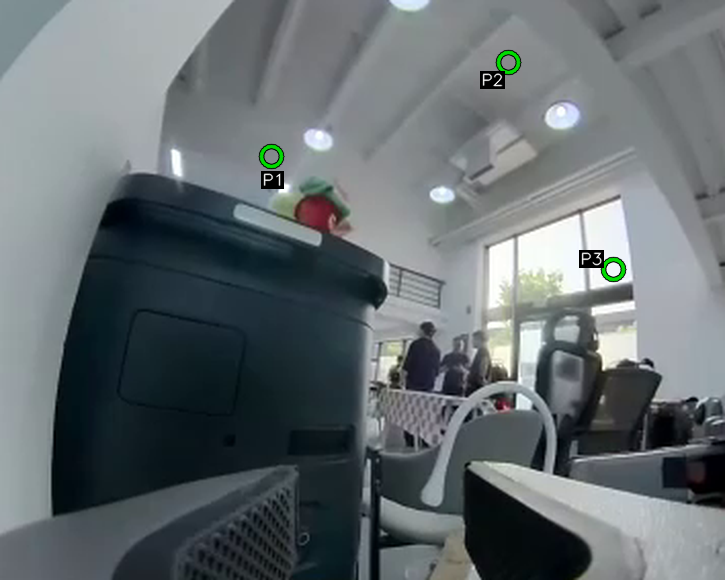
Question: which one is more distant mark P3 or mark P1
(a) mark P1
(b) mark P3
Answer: a

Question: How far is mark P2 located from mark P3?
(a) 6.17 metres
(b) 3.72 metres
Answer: b

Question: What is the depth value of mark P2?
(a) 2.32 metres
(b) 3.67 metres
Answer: b

